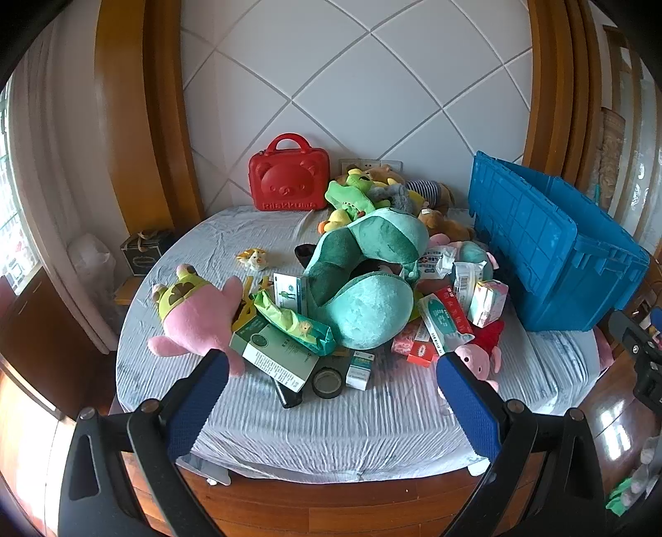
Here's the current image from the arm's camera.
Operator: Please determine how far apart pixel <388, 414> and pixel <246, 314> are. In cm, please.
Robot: Approximately 33.5 centimetres.
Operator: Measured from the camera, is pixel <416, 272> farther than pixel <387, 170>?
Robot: No.
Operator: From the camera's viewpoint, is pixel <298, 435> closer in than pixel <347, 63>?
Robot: Yes.
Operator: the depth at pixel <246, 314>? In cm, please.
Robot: Approximately 50.0 centimetres.
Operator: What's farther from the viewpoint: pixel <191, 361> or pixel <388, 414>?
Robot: Pixel <191, 361>.
